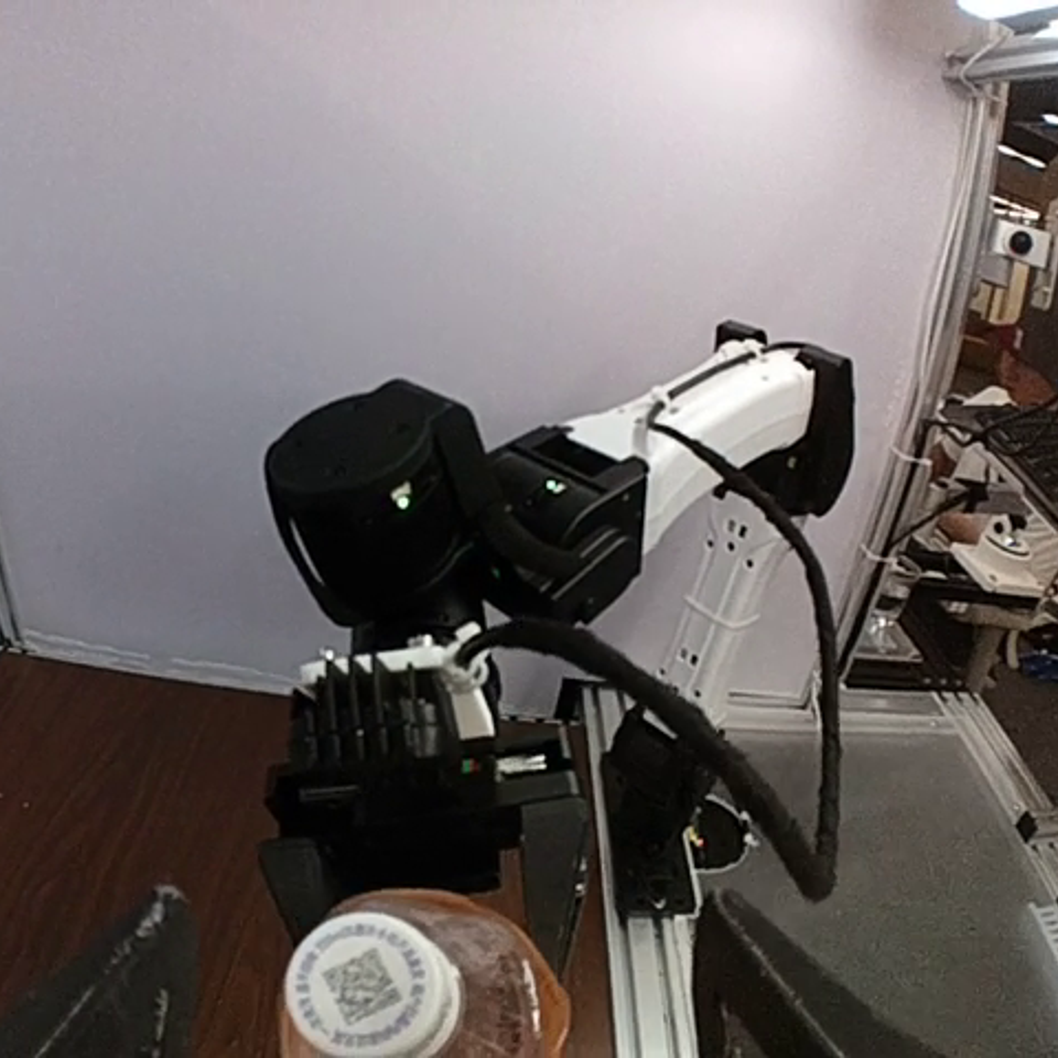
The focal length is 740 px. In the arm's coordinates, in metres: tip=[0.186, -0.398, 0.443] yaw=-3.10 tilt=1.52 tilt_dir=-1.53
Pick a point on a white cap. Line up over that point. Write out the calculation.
White cap: pixel (369, 986)
Where the gripper would land: (435, 1028)
Error right in the image ≈ -0.012 m
Error up in the image ≈ 0.008 m
Image right, in the arm's axes = (cos(yaw), sin(yaw)) = (cos(-3.10), sin(-3.10)) = (-0.999, -0.042)
Image up, in the arm's axes = (-sin(yaw), cos(yaw)) = (0.042, -0.999)
Move = error right × image right + error up × image up = -0.012 × (-0.999, -0.042) + 0.008 × (0.042, -0.999) = (0.012, -0.007) m
Goal = tip + move = (0.186, -0.398) + (0.012, -0.007) = (0.198, -0.405) m
Distance to move = √(0.012² + (-0.007)²) = 0.014 m
Lined up to begin with (within 0.02 m)? 0.014 < 0.02, so yes
